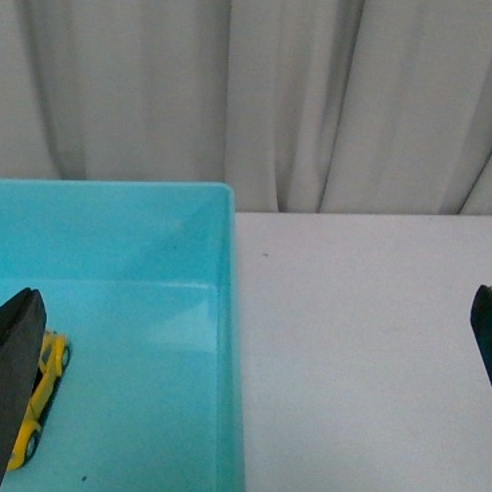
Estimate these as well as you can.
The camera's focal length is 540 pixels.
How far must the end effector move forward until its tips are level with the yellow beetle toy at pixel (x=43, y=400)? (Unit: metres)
~0.154 m
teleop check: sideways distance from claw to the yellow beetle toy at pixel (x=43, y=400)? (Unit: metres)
left: 0.113 m
